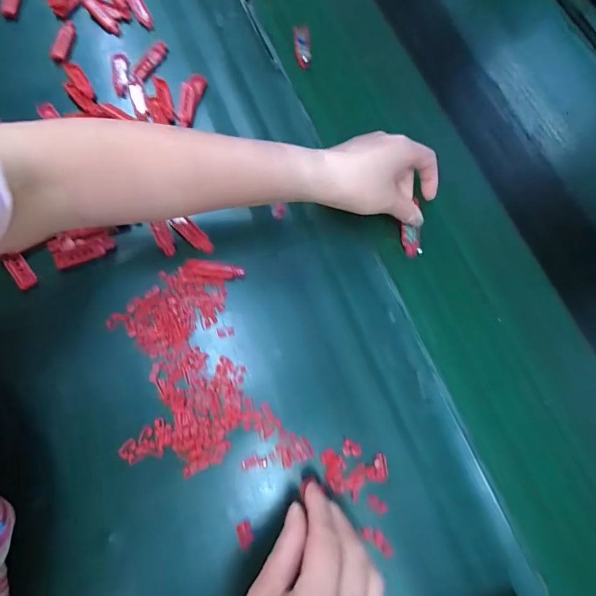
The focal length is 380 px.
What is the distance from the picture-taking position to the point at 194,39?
418 mm

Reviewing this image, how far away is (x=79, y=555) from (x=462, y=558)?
0.300 metres

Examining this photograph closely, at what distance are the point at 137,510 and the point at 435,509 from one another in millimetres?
245

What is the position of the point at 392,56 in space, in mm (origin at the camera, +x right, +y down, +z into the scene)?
(223, -581, 901)

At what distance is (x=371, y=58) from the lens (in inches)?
34.68

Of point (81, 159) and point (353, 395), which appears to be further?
point (353, 395)

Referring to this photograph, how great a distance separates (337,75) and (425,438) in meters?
0.831

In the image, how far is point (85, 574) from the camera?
0.292 meters

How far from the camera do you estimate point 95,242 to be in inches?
13.66

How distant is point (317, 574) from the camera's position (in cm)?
23.1

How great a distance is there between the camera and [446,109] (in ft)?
3.180

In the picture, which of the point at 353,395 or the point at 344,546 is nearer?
the point at 344,546

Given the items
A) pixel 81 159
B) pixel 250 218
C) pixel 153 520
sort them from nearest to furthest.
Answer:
pixel 81 159
pixel 153 520
pixel 250 218

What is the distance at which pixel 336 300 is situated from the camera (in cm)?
41.2

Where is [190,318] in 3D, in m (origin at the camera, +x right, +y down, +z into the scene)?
(-0.098, 0.017, 0.343)

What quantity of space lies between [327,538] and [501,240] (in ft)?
2.796

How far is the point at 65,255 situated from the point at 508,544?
0.450 metres

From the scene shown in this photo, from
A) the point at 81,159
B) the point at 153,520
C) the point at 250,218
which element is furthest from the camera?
the point at 250,218

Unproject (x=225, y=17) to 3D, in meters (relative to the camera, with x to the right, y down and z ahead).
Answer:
(-0.085, -0.328, 0.422)

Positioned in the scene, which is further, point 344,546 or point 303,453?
point 303,453

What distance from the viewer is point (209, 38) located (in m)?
0.420

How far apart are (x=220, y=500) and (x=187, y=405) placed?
8.4cm

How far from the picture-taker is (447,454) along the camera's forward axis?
0.339 meters
